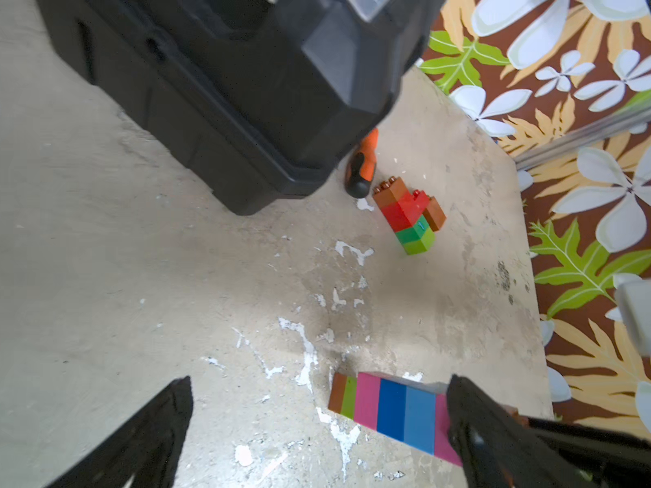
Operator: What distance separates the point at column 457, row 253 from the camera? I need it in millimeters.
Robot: 471 mm
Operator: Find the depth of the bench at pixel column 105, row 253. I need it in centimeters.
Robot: 19.1 cm
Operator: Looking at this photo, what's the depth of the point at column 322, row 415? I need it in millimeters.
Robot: 264 mm
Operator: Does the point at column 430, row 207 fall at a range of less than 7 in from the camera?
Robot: no
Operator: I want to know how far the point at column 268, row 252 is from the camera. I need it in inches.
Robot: 10.4 in
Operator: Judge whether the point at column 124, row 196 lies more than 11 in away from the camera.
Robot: no
